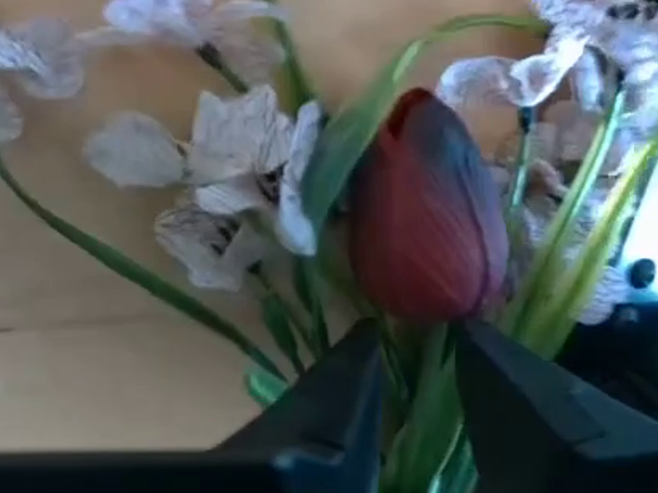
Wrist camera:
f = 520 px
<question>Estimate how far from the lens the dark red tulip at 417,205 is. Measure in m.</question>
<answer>Looking through the camera, the dark red tulip at 417,205 is about 0.097 meters away.</answer>
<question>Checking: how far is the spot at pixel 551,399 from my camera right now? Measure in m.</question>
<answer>Measured from the camera, the spot at pixel 551,399 is 0.067 meters away.</answer>
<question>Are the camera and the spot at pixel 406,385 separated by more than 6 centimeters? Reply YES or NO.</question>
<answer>YES.</answer>
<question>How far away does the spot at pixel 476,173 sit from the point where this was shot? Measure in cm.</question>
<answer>The spot at pixel 476,173 is at a depth of 10.0 centimeters.</answer>
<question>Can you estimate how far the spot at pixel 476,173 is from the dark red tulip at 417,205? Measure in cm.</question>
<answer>The Euclidean distance from the dark red tulip at 417,205 to the spot at pixel 476,173 measures 1.4 centimeters.</answer>
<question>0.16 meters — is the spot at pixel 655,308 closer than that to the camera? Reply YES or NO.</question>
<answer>YES.</answer>
